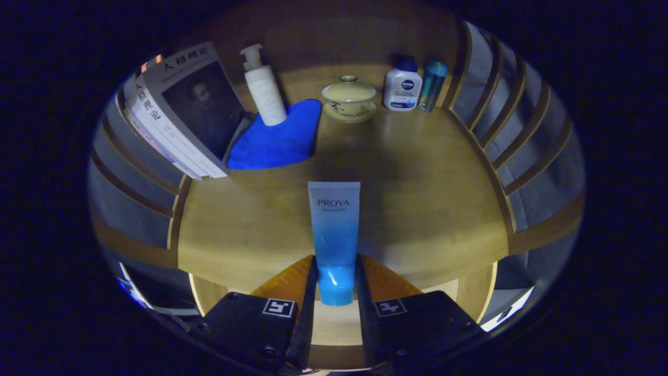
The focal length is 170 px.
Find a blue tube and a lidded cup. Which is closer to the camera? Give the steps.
Blue tube: pixel (334, 235), depth ~ 11.7 cm
Lidded cup: pixel (348, 99), depth ~ 19.8 cm
Compare the depths: 11.7 < 19.8
Closer to the camera: blue tube
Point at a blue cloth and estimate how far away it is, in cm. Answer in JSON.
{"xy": [278, 141], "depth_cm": 22.3}
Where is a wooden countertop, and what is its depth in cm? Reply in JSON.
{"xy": [427, 183], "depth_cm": 19.4}
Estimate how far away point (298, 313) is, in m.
0.057
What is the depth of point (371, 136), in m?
0.239
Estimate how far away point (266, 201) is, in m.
0.196
